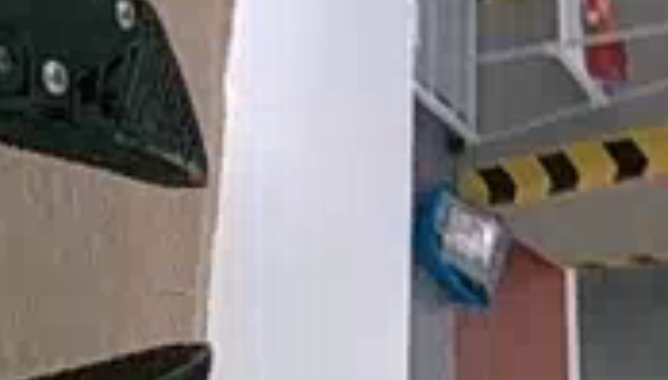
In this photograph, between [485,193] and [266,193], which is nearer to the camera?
[266,193]

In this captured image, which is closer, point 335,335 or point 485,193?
point 335,335

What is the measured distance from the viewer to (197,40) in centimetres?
31.9

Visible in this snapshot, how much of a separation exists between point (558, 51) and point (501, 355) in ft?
3.510

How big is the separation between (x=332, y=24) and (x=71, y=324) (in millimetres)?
248

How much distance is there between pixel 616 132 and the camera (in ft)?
6.921

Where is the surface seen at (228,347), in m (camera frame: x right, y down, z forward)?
(-0.043, 0.068, 0.367)

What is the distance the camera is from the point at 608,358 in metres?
3.390

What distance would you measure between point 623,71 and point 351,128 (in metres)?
1.694

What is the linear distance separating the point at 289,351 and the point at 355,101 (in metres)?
0.154

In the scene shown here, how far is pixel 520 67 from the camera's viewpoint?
232.6cm

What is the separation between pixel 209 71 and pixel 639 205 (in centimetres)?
217.9

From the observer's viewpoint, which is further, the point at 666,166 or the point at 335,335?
the point at 666,166

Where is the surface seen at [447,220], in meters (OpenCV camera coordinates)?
(0.293, 0.079, 2.122)

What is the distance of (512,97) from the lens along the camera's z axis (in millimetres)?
2313

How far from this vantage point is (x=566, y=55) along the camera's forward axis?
189.9cm

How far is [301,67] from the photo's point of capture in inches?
17.70

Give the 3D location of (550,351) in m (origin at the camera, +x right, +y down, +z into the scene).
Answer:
(0.778, 0.579, 2.887)

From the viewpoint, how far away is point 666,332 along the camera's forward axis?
13.855 feet

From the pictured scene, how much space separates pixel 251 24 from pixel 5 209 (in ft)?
0.587

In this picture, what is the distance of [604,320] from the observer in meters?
3.439
